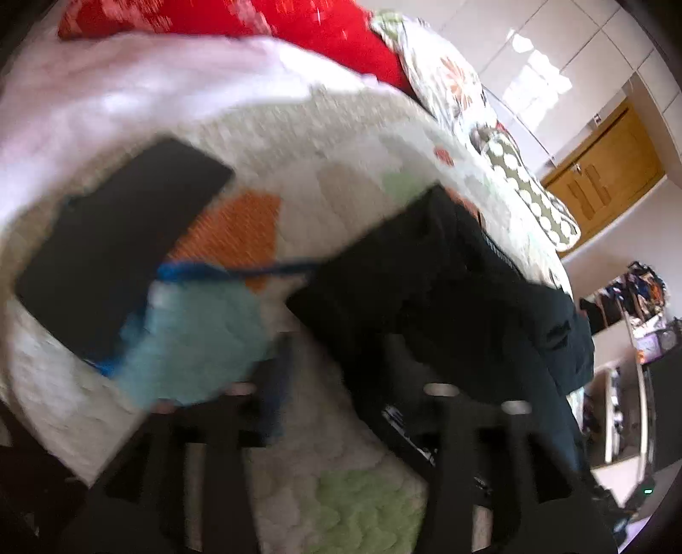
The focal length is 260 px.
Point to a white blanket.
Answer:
[127,85]

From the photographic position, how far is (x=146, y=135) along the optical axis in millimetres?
146

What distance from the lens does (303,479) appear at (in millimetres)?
99

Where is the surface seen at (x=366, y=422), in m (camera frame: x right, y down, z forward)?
(0.016, 0.078, 0.127)

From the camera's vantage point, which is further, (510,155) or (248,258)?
(510,155)

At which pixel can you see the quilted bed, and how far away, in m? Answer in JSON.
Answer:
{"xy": [350, 179], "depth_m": 0.232}

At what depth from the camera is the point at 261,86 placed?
0.255 m

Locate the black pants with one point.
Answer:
(448, 298)

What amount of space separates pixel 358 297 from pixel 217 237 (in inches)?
3.57

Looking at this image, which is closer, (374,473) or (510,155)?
(374,473)

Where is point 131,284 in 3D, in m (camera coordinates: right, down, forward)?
(-0.101, 0.003, 0.100)

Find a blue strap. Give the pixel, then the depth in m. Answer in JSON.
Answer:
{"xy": [239, 270], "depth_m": 0.136}

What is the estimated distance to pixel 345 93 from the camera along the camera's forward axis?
13.47 inches

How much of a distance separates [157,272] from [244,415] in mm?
91

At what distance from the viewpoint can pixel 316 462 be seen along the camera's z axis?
0.350 ft

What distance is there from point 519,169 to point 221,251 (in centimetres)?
71.5

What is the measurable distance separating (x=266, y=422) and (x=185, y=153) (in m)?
0.184

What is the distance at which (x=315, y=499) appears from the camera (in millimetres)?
95

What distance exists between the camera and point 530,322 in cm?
21.1

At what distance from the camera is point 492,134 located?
1.723 ft

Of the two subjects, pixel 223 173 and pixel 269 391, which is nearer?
pixel 269 391
